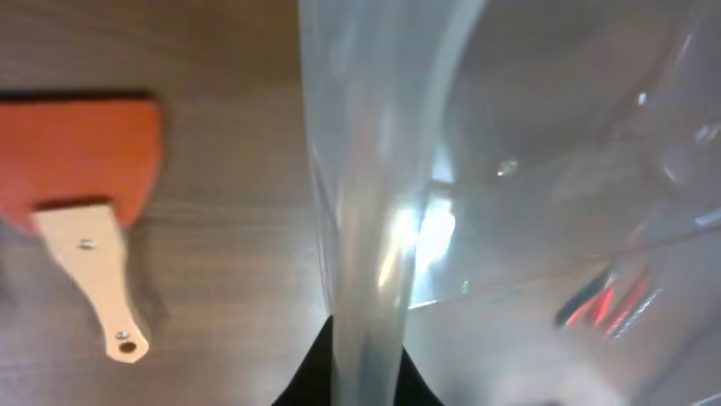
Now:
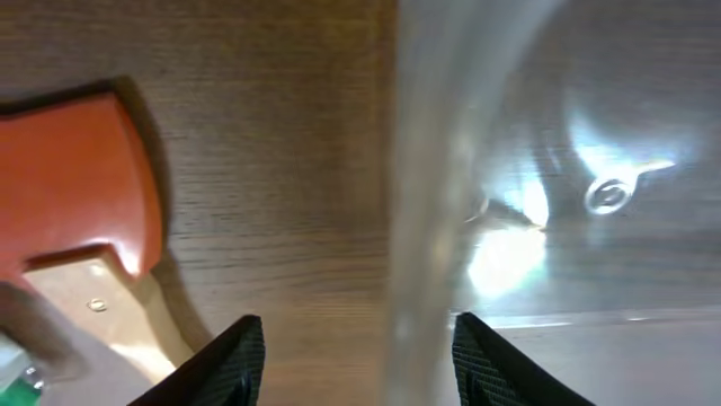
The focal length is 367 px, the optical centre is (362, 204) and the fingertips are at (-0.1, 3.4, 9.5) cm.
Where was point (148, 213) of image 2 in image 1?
[153, 180]
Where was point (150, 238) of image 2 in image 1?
[148, 197]
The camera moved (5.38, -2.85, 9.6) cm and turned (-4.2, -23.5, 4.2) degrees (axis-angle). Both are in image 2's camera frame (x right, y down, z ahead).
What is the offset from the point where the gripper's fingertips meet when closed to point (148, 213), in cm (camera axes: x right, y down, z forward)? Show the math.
Same point in image 1: (153, 180)
Lens distortion: small
Corrected for the turn = (153, 180) rotated by (4.2, 23.5, -4.2) degrees = (320, 166)
Disparity in x = 320 − 148 = 172 px
Pixels from centre = 320 − 362 = -42 px
Depth = (focal length × move right − pixels from centre × move ahead) ÷ disparity = (367 × 5.38 − (-42) × 9.6) ÷ 172 = (1974.46 − (-403.2)) ÷ 172 = 2377.66 ÷ 172 = 13.8 cm
Right of the camera = (x − centre x) × depth ÷ focal length = (148 − 362) × 13.8 ÷ 367 = -8.0 cm
Down from the camera = (y − centre y) × depth ÷ focal length = (213 − 204) × 13.8 ÷ 367 = 0.3 cm
From the fingertips = (right, down, depth) − fingertips = (-8.0, 0.3, 13.8) − (-0.1, 3.4, 9.5) = (-7.9, -3.1, 4.3) cm
Between the fingers? no
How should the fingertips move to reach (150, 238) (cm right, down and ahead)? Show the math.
Same point in image 1: (148, 197)
Lens distortion: small
Corrected for the turn = (148, 197) rotated by (4.2, 23.5, -4.2) degrees = (317, 181)
Disparity in x = 317 − 150 = 167 px
Pixels from centre = 317 − 362 = -45 px
Depth = (focal length × move right − pixels from centre × move ahead) ÷ disparity = (367 × 5.38 − (-45) × 9.6) ÷ 167 = (1974.46 − (-432)) ÷ 167 = 2406.46 ÷ 167 = 14.4 cm
Right of the camera = (x − centre x) × depth ÷ focal length = (150 − 362) × 14.4 ÷ 367 = -8.3 cm
Down from the camera = (y − centre y) × depth ÷ focal length = (238 − 204) × 14.4 ÷ 367 = 1.3 cm
From the fingertips = (right, down, depth) − fingertips = (-8.3, 1.3, 14.4) − (-0.1, 3.4, 9.5) = (-8.2, -2.1, 4.9) cm
Between the fingers? no
